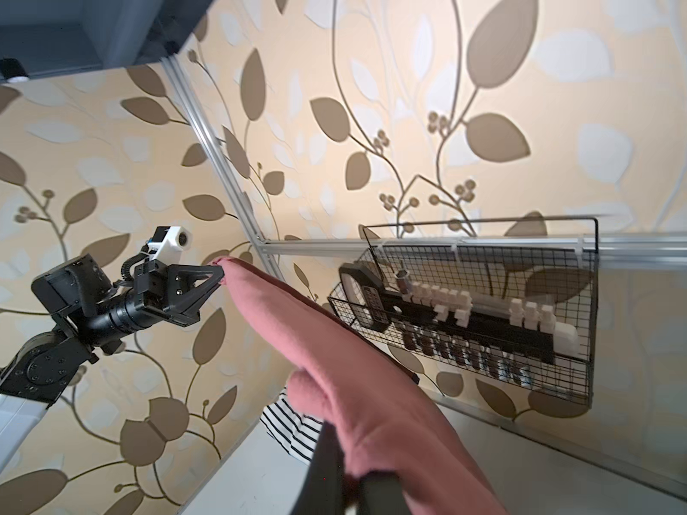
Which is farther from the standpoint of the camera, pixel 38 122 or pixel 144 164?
pixel 144 164

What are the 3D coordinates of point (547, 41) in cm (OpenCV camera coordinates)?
(22.5, -22.3, 30.8)

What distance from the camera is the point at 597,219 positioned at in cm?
35.7

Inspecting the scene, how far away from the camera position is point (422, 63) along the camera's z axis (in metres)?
0.397

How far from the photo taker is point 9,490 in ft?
1.954

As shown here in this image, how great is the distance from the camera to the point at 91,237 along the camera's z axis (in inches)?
26.35

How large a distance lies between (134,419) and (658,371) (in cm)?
105.7

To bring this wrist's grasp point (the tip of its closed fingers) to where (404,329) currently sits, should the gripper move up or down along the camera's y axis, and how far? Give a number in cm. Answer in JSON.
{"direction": "down", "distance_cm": 5.8}

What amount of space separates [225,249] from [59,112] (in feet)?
1.491

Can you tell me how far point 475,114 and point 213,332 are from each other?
0.843 metres

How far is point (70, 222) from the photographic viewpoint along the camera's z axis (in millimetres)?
642

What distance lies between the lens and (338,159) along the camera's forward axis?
0.580m

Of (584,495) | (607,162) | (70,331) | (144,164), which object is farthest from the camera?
(144,164)

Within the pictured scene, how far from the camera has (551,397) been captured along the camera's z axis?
547 millimetres

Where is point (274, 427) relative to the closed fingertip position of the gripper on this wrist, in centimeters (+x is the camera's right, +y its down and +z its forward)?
(-17.9, 36.4, 66.1)

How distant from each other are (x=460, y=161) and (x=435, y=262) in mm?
179

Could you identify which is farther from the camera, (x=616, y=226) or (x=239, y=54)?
(x=239, y=54)

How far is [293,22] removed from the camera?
0.494m

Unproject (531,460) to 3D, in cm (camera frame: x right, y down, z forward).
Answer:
(35.9, 36.3, 54.9)

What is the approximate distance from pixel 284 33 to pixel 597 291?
630 mm

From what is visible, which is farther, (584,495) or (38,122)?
(38,122)

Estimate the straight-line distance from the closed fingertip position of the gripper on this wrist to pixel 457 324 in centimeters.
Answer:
30.9

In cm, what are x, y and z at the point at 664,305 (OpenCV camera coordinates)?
(41.7, 5.9, 36.6)

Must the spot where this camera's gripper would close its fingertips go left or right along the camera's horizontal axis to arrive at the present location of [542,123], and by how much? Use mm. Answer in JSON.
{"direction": "right", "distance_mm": 244}

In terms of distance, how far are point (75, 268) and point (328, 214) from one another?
0.450 meters

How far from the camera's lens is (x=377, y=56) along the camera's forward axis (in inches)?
16.99

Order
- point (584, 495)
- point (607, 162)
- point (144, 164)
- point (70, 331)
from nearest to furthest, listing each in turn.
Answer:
point (607, 162)
point (70, 331)
point (584, 495)
point (144, 164)
